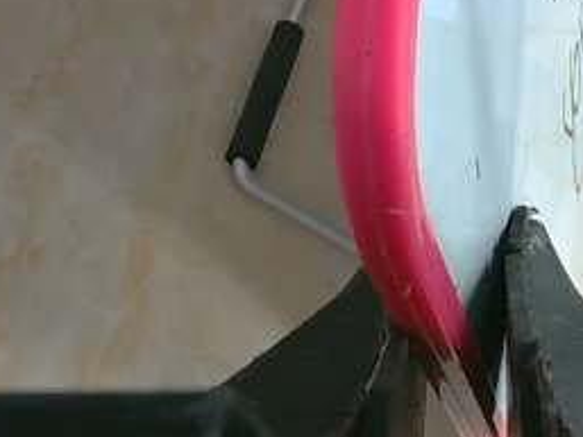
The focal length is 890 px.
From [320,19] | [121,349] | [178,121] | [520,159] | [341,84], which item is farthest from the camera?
[320,19]

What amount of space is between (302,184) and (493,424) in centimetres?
17.4

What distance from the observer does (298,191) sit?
0.282 m

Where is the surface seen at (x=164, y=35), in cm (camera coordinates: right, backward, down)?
(-3.6, -26.5, -5.4)

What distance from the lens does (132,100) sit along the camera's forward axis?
256 millimetres

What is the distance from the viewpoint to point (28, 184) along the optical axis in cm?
23.5

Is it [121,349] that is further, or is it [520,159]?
[121,349]

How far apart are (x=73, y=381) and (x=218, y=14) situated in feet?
0.377

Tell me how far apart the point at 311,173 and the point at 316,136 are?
0.041 ft

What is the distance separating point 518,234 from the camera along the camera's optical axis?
0.447 ft

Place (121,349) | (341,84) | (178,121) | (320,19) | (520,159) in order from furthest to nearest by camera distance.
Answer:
(320,19)
(178,121)
(121,349)
(520,159)
(341,84)

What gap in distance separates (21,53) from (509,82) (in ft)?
0.508

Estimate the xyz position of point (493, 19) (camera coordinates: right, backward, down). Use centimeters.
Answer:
(2.6, -10.9, -2.5)

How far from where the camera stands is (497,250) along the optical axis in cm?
12.3

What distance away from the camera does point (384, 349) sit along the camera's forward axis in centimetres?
9.4

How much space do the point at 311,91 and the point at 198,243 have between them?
66 millimetres

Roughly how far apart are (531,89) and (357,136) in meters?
0.076

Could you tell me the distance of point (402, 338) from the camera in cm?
9.8

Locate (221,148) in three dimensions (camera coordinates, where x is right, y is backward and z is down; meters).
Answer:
(-0.020, -0.269, -0.021)

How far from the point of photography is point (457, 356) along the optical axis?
4.04 inches

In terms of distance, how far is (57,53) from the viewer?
0.245 m

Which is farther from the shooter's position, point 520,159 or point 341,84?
point 520,159

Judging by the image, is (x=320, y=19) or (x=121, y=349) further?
(x=320, y=19)
